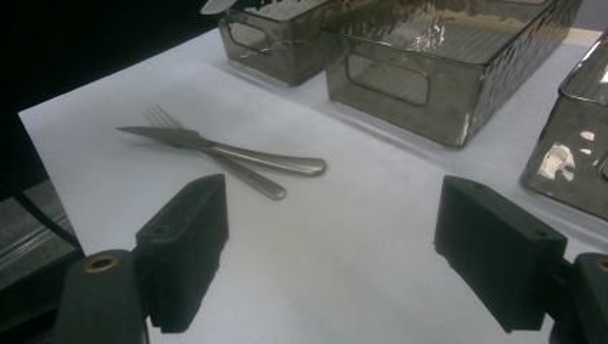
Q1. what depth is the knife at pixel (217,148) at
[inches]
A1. 11.4 inches

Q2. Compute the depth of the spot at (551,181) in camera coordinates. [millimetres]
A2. 204 millimetres

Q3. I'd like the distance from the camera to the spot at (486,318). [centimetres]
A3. 16.8 centimetres

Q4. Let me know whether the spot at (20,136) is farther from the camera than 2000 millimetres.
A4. No

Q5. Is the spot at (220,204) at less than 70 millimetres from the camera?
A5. No

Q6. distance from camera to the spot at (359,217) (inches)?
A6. 8.9 inches

